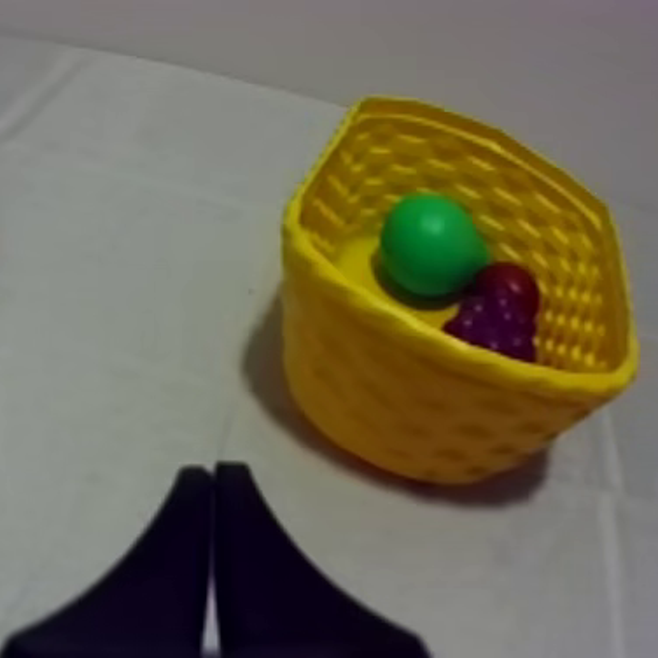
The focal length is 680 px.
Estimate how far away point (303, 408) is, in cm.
34.2
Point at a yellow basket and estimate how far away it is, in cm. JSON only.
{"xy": [443, 410], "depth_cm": 27.8}
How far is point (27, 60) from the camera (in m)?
0.580
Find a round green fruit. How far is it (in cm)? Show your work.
Pixel: (434, 254)
Edges: (392, 209), (467, 283)
Apparent size = sqrt((467 - 392)**2 + (283 - 209)**2) = 105 px
Physical size ~ 6.7 cm
Depth = focal length * physical size / apparent size = 680 * 6.7 / 105 = 43.4 cm
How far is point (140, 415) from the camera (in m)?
0.332
